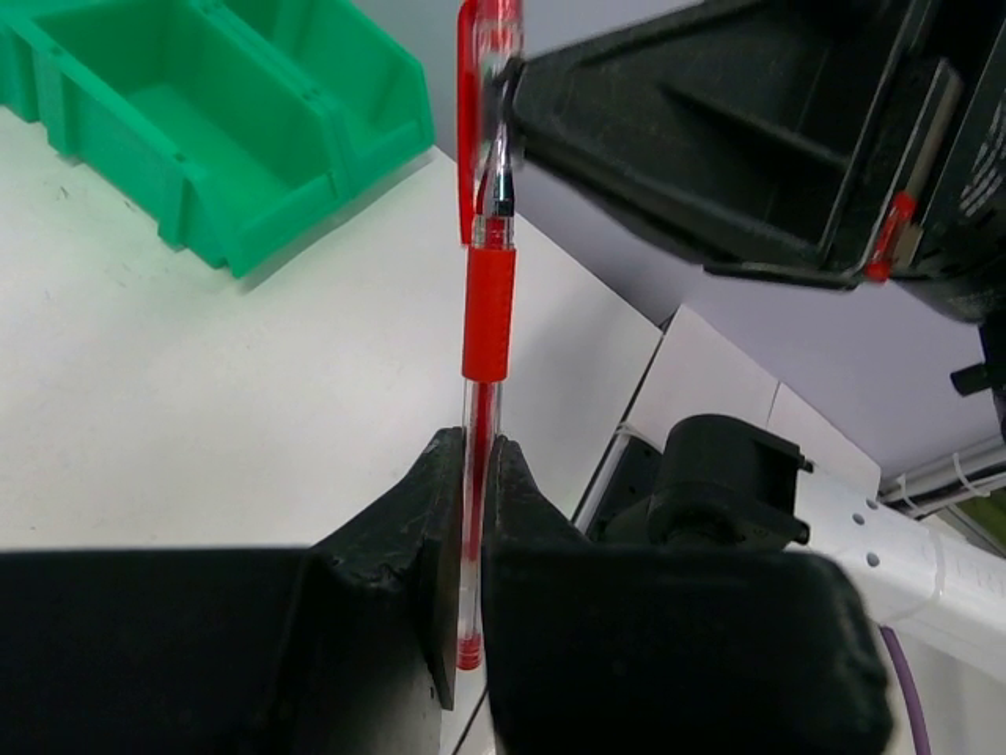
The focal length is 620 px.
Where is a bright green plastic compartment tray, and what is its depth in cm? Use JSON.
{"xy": [242, 117], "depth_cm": 45.3}
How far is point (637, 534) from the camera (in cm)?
38.3
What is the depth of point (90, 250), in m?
0.381
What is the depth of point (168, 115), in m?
0.454
